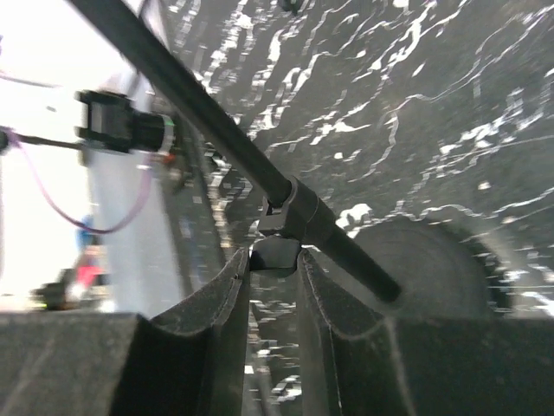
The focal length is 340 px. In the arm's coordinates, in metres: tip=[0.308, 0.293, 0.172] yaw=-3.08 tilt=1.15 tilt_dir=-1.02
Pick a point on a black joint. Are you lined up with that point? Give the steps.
Black joint: at (305, 218)
Where the gripper would land, going straight down: (338, 253)
Error right in the picture: about 0.011 m (measured in the arm's xy plane; from this camera angle, the point appears left of the landing spot)
Error up in the picture: about 0.016 m
Picture right, in the arm's axes = (cos(yaw), sin(yaw)) = (cos(-3.08), sin(-3.08)) = (-0.998, -0.062)
Picture up, in the arm's axes = (-sin(yaw), cos(yaw)) = (0.062, -0.998)
Move = error right * picture right + error up * picture up = 0.011 * (-0.998, -0.062) + 0.016 * (0.062, -0.998) = (-0.010, -0.017) m
New position = tip + move = (0.308, 0.293) + (-0.010, -0.017) = (0.298, 0.276) m
Length of the move = sqrt((-0.010)^2 + (-0.017)^2) = 0.01972 m
Lined up (within 0.02 m)? 0.01972 < 0.02, so yes
